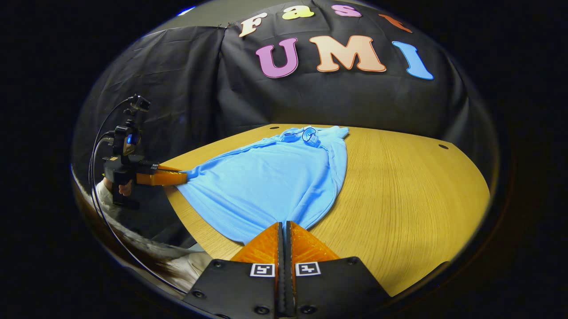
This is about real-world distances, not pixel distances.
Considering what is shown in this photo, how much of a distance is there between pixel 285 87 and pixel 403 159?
0.719 metres

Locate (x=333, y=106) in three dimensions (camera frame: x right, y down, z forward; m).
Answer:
(0.258, -0.337, 0.650)

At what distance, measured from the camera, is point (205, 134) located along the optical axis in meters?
0.894

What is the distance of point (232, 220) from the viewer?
176 mm

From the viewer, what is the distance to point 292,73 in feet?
2.112

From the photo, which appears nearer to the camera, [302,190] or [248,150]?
[302,190]

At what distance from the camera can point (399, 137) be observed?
461 mm

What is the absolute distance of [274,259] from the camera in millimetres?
78

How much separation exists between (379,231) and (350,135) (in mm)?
463

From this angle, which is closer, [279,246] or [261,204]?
[279,246]

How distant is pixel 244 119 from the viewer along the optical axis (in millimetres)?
946

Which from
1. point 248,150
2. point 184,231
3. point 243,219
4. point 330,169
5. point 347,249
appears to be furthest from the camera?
point 184,231

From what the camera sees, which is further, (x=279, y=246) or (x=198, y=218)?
(x=198, y=218)

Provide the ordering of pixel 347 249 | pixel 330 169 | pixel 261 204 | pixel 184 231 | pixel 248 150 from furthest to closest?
pixel 184 231 → pixel 248 150 → pixel 330 169 → pixel 261 204 → pixel 347 249

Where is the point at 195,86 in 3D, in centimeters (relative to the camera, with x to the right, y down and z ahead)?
(-60.3, -60.4, 69.9)

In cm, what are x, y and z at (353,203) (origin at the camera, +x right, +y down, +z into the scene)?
(10.6, 6.8, 18.8)

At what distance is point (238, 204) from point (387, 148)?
1.478ft

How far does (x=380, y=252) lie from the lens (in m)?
0.101

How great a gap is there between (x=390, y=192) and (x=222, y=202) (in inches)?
11.16

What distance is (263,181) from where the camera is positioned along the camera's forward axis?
264 millimetres

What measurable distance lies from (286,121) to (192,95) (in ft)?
2.225

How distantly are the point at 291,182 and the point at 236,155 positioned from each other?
220 millimetres

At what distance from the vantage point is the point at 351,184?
0.763 feet
